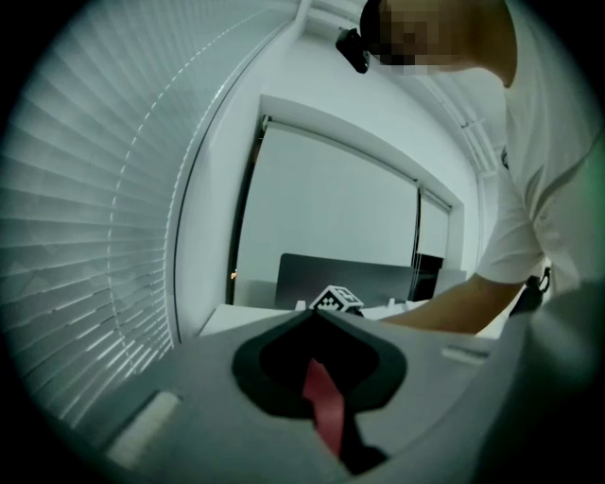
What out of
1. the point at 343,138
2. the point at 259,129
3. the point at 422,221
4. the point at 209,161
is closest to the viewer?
the point at 209,161

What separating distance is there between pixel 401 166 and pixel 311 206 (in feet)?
2.975

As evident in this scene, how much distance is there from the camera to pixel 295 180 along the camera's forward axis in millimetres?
797

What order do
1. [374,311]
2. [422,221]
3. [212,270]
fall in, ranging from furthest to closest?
1. [422,221]
2. [374,311]
3. [212,270]

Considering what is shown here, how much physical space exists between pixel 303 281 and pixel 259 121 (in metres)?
0.981

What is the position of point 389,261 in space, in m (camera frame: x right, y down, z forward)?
(0.645, 0.169, 1.017)

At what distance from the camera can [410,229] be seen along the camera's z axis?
1.099 metres

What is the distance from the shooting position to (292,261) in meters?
0.576

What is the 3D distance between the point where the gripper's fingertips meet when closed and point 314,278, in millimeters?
507

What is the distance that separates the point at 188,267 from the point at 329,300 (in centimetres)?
38.1

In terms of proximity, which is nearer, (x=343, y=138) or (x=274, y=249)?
(x=274, y=249)

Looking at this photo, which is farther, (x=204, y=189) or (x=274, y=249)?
(x=274, y=249)

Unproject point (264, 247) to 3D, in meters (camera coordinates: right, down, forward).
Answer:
(-0.230, 0.040, 0.749)

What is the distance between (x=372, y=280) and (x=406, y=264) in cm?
65.7

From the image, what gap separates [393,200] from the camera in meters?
1.032

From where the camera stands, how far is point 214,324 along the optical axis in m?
0.396

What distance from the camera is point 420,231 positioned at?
1204 mm

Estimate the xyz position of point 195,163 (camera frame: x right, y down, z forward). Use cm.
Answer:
(-28.2, -19.4, 28.0)

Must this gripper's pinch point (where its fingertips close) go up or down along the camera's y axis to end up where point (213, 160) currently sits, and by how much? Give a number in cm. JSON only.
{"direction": "up", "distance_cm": 29.5}

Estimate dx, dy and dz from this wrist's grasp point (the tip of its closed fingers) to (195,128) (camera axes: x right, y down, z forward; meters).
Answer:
(-0.291, -0.337, 0.140)

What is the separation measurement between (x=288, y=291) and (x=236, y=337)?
1.772ft

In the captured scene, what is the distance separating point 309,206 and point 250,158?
0.485 metres

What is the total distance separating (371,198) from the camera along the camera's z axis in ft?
3.143

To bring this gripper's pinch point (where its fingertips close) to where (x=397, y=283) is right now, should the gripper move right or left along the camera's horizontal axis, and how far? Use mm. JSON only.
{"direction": "right", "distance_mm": 527}

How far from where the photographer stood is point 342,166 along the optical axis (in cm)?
89.1

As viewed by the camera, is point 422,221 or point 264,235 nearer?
point 264,235

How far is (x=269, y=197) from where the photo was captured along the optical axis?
75.6 cm
